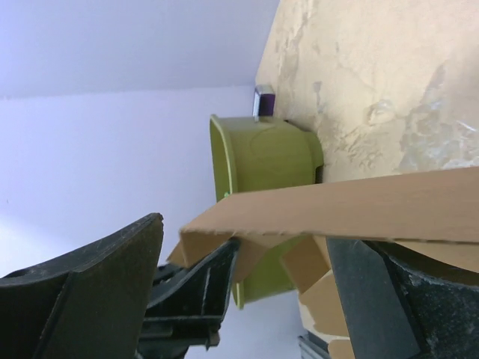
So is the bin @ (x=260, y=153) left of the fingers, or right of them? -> Right
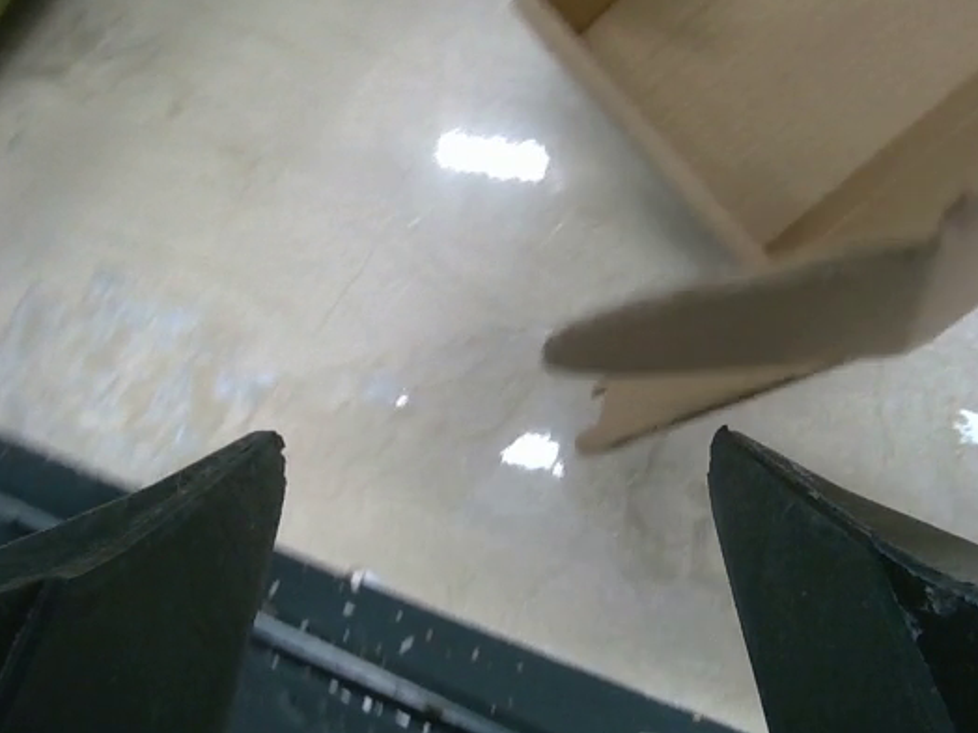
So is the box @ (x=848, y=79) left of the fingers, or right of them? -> Right
